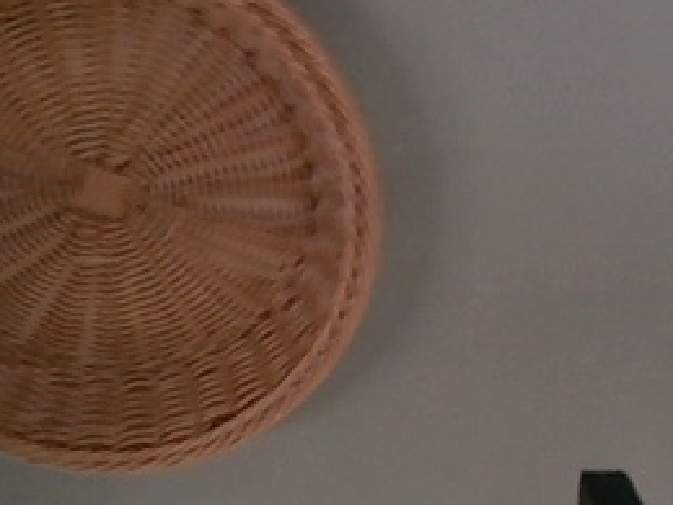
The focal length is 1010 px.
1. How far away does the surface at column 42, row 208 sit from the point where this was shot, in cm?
about 55.6 cm
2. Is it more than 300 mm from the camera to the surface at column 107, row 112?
yep
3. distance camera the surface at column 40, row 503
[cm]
about 64.2 cm
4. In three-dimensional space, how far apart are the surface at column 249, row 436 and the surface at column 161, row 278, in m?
about 0.098 m
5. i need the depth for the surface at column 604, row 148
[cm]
about 53.6 cm
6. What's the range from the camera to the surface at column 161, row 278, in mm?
about 567 mm
